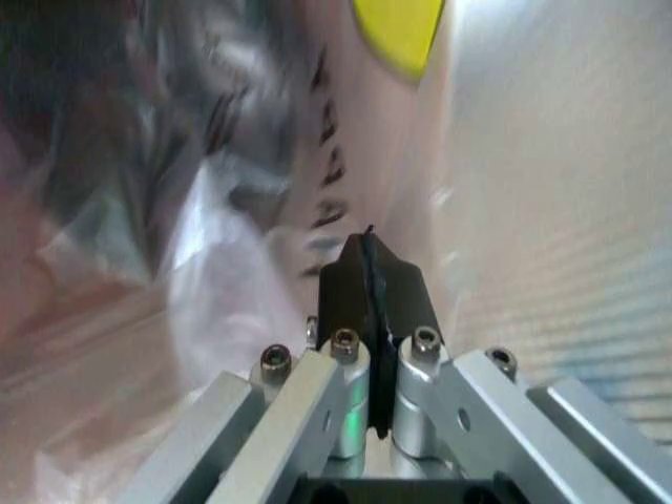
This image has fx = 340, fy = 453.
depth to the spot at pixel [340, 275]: 5 inches
